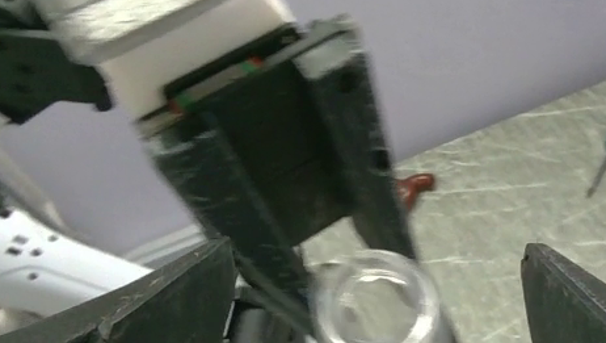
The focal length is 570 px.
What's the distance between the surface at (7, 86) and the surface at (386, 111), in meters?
0.522
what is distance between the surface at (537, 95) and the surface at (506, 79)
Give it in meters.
0.061
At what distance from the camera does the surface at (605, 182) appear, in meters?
0.623
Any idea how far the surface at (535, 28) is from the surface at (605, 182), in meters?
0.217
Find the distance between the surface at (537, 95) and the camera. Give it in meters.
0.761
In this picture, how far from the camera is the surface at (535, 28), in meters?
0.695
